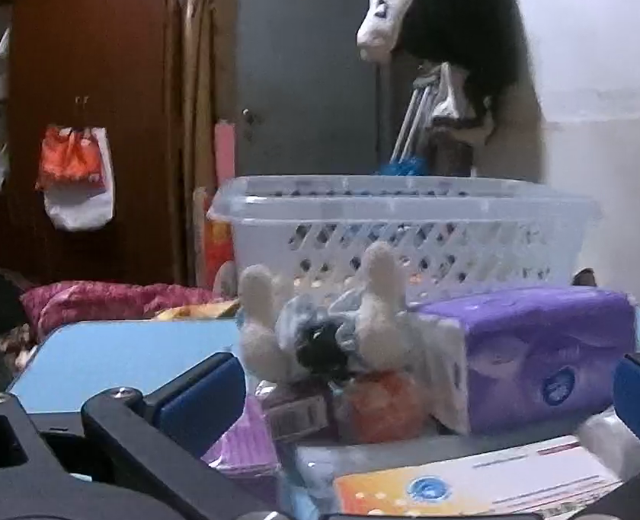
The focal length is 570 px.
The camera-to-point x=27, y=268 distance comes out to 239 centimeters.
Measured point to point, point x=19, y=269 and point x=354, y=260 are 248 centimeters apart.
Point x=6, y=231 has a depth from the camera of 235 centimeters.
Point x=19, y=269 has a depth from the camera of 239 centimeters.
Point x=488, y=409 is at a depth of 27 centimeters.
